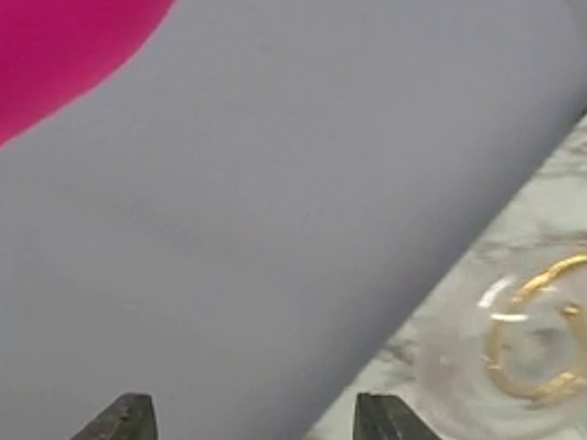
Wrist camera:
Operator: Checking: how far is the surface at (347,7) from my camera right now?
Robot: 81cm
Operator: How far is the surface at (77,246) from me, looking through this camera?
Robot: 73cm
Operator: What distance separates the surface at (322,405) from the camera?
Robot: 87cm
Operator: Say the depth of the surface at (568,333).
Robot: 71cm
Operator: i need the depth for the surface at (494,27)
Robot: 89cm
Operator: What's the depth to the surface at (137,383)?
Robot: 77cm
